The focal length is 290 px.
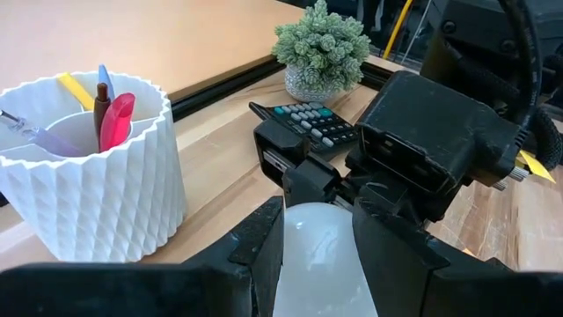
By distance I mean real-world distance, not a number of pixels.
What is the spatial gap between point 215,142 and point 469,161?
0.301m

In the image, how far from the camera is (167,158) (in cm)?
20.8

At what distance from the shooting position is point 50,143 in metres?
0.186

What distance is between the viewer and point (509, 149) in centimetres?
10.8

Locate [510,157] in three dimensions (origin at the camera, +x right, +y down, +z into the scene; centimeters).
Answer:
(8.7, -0.2, 10.8)

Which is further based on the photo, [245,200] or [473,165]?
[245,200]

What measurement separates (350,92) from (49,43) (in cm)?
54.9

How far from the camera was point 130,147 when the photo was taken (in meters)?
0.172

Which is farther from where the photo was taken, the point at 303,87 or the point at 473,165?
the point at 303,87

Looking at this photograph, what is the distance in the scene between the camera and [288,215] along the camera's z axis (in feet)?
0.393

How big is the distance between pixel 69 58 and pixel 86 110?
14.02 inches

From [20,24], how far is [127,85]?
551 mm

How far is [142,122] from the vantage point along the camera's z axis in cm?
20.8

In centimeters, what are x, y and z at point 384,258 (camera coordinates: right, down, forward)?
(2.7, 2.6, 7.6)

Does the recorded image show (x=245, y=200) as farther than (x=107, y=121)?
Yes

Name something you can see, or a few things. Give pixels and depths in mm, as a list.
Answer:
- globe (321, 256): 114 mm

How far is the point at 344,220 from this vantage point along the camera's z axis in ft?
0.389

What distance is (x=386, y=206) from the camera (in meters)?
0.137
